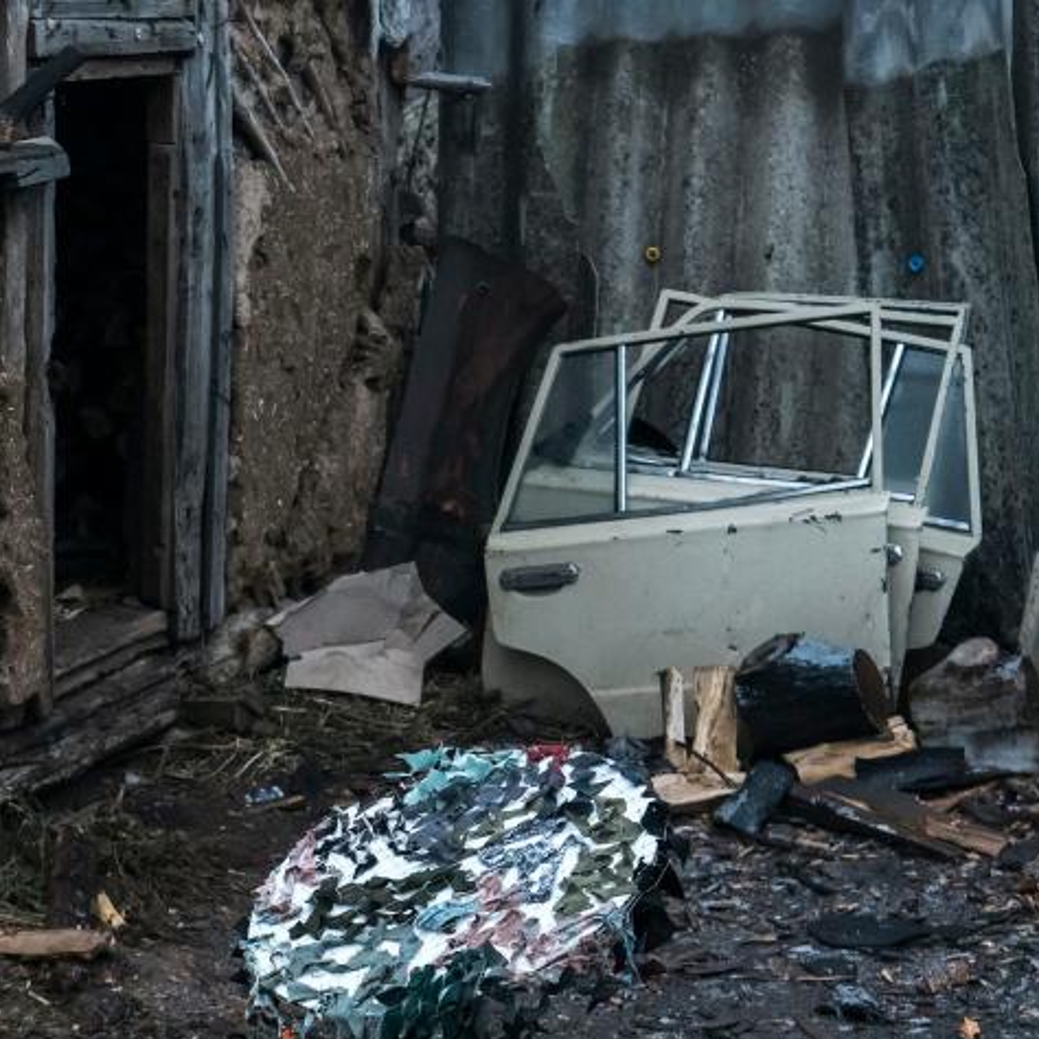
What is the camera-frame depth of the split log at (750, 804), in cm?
868.4
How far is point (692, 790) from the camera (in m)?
8.766
